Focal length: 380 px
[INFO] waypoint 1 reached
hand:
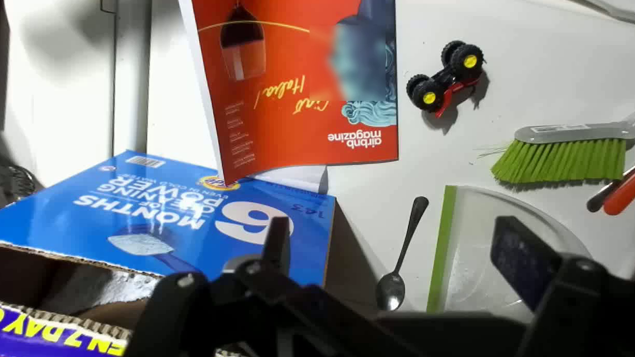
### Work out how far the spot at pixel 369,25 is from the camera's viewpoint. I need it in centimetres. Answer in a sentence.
The spot at pixel 369,25 appears at a camera distance of 42.6 cm.

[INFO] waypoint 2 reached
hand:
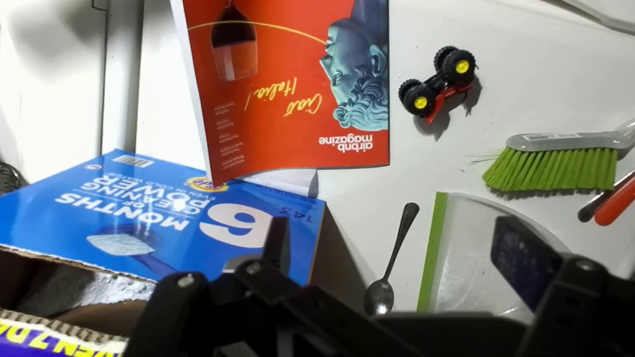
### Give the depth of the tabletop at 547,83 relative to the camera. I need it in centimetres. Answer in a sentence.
From the lens, the tabletop at 547,83 is about 42.7 cm away.

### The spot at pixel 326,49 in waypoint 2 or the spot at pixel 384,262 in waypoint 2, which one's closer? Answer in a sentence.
In the comparison between the spot at pixel 384,262 in waypoint 2 and the spot at pixel 326,49 in waypoint 2, the closer to the camera is the spot at pixel 326,49 in waypoint 2.

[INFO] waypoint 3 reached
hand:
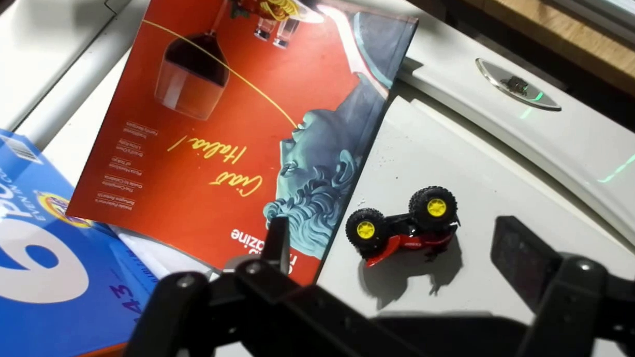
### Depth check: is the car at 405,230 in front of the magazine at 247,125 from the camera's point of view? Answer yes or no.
Yes

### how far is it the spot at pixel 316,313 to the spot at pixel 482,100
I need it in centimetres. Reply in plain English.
Straight-line distance, the spot at pixel 316,313 to the spot at pixel 482,100: 32.6 cm.

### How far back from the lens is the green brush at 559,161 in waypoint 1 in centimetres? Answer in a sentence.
The distance from the camera to the green brush at 559,161 in waypoint 1 is 42.9 cm.

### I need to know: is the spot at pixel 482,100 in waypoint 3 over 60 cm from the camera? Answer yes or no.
No

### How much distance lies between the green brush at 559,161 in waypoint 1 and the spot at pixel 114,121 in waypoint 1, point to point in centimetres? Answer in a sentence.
The segment joining the green brush at 559,161 in waypoint 1 and the spot at pixel 114,121 in waypoint 1 has a length of 55.3 cm.

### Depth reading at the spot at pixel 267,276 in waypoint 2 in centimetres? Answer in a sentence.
The picture puts the spot at pixel 267,276 in waypoint 2 at a depth of 11.1 cm.

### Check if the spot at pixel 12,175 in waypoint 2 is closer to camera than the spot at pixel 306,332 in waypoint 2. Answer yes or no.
No

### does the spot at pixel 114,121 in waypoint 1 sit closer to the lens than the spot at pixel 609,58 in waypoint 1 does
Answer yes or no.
No

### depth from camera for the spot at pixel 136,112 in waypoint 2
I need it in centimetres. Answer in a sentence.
Seen from the camera, the spot at pixel 136,112 in waypoint 2 lies at a depth of 49.8 cm.

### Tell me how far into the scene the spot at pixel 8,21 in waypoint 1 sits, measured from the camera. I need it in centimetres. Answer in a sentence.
The camera's distance to the spot at pixel 8,21 in waypoint 1 comes out to 47.4 cm.

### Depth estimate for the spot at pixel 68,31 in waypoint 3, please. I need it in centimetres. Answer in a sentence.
The camera is separated from the spot at pixel 68,31 in waypoint 3 by 43.9 cm.

